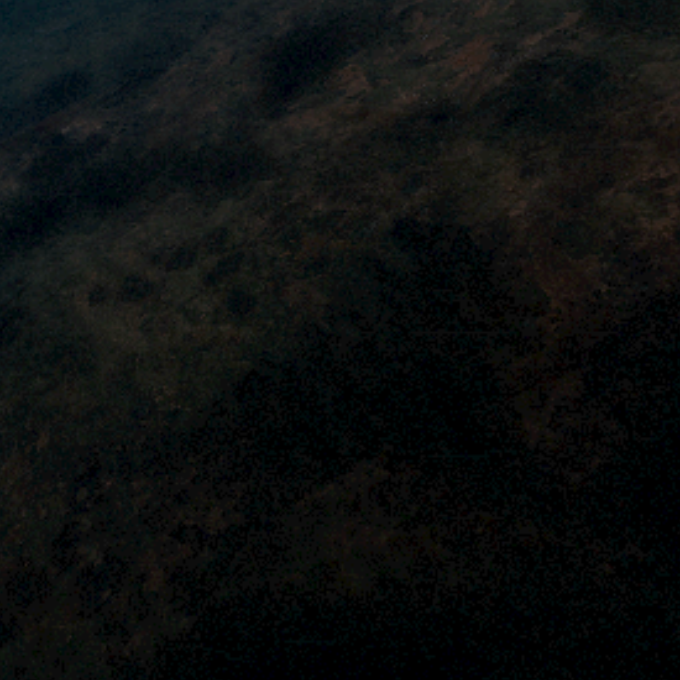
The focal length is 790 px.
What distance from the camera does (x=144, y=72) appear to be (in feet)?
18.8

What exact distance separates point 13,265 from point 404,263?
2499mm

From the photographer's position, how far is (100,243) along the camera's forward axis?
433cm

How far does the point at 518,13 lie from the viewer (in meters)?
4.40

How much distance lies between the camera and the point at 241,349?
342 centimetres

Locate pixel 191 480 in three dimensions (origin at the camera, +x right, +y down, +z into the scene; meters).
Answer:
(-0.57, 0.50, 3.09)

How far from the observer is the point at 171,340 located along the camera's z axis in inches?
142

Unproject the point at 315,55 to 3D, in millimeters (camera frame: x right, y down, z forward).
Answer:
(-164, -1893, 4995)

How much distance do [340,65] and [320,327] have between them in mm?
2193

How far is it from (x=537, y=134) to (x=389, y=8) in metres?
1.94

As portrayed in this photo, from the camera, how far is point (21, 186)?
5090mm

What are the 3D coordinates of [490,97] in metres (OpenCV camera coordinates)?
(0.76, -1.25, 3.97)

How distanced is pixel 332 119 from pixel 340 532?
2460mm

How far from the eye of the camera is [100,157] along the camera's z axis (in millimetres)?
5157

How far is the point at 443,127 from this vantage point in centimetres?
395

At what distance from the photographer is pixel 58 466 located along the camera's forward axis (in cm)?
336

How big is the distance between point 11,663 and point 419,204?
240 cm
